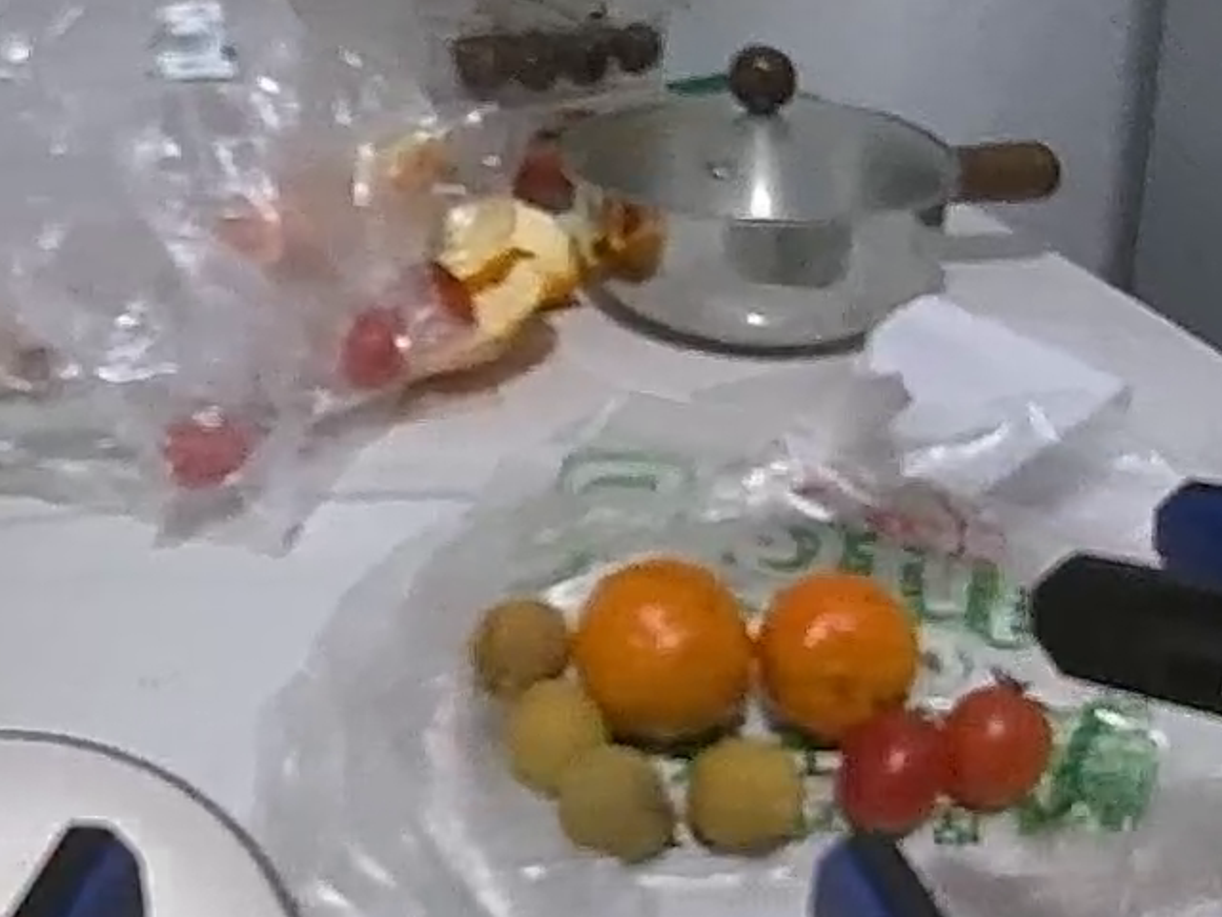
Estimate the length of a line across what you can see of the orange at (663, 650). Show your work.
Actual size ≈ 4.2 cm
Edges: (583, 677), (745, 623)
Size in the image = √((745 - 583)² + (677 - 623)²) = 171 px
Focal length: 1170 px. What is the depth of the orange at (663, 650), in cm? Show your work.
Distance from the camera = focal length · actual size / size in the image = 1170 · 4.2 / 171 = 28.7 cm
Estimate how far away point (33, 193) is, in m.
0.347
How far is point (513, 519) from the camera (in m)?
0.302
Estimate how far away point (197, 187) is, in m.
0.373
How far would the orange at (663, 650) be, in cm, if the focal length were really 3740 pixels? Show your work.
Distance from the camera = focal length · actual size / size in the image = 3740 · 4.2 / 171 = 91.9 cm
